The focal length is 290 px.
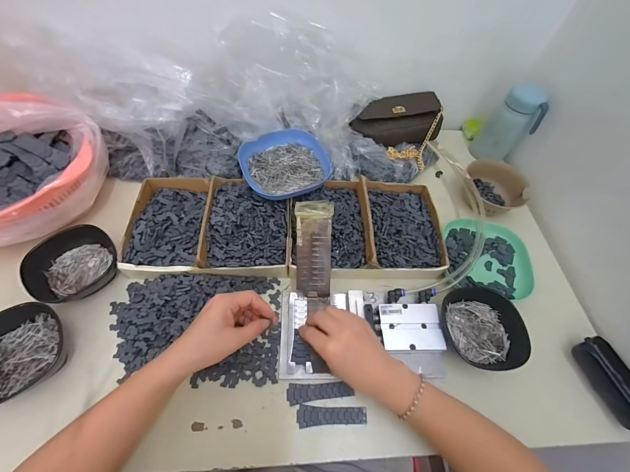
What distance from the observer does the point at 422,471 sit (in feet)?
2.890

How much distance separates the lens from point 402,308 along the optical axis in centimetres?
40.0

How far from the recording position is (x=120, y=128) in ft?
1.510

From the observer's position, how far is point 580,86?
516 millimetres

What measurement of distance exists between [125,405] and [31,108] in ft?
1.498

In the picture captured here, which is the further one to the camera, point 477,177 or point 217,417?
point 477,177

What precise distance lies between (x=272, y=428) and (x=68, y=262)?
37.1cm

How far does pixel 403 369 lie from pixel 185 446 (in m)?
0.266

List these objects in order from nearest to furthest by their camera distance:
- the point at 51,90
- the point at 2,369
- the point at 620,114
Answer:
the point at 2,369, the point at 51,90, the point at 620,114

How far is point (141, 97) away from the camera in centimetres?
41.6

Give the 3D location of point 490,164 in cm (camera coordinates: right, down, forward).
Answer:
(32.2, -13.1, 53.0)

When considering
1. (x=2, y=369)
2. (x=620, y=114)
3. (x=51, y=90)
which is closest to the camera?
(x=2, y=369)

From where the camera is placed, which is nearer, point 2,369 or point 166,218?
point 2,369

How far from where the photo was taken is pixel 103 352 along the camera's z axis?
0.395m

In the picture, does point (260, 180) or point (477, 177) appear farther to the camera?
point (477, 177)

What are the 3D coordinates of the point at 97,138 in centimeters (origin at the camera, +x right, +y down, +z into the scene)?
(-33.2, -14.8, 43.9)

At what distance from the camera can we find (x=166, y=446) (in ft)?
1.088

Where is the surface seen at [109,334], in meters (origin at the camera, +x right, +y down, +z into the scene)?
(-0.285, 0.136, 0.399)

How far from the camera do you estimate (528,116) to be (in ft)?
1.695

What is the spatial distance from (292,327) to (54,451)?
253 millimetres

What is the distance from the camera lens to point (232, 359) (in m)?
0.380

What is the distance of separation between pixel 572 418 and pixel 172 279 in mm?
593

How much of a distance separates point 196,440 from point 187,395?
1.99 inches
